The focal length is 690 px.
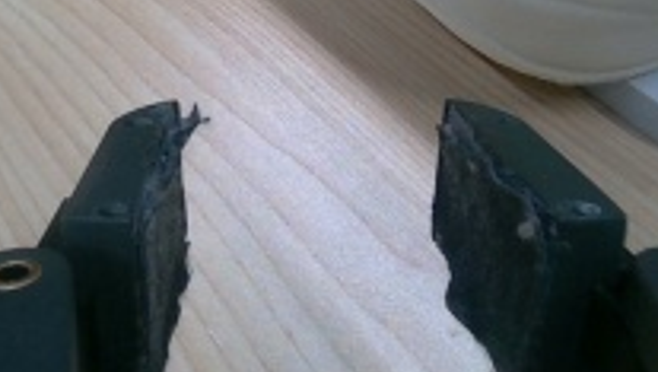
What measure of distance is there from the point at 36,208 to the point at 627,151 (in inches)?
6.09

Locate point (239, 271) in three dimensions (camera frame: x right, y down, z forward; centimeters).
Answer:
(-2.2, 2.1, 17.1)

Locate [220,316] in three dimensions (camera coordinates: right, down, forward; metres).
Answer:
(-0.026, 0.031, 0.166)

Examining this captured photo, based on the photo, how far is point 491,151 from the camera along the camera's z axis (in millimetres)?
90

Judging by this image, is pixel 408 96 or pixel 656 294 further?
pixel 408 96

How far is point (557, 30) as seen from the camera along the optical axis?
6.10 inches

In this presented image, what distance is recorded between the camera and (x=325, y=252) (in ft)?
0.567

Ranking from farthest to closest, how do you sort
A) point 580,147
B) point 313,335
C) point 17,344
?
point 580,147, point 313,335, point 17,344

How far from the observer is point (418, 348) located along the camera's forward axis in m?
0.162

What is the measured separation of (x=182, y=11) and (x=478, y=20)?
9.6cm

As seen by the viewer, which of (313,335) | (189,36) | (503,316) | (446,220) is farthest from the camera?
(189,36)

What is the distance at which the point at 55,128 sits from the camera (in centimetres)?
19.2

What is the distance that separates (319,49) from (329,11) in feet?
0.048

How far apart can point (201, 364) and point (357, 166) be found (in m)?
0.063

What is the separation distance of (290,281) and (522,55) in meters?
0.076

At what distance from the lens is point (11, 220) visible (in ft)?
0.588

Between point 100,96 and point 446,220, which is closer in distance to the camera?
point 446,220

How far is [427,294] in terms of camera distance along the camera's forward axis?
167mm

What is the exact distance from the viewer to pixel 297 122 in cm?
19.1

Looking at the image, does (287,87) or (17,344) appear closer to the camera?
(17,344)

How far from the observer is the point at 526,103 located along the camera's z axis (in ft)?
0.626

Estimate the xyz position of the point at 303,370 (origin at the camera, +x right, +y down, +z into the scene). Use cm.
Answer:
(-0.6, 4.1, 16.0)

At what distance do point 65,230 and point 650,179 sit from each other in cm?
15.2
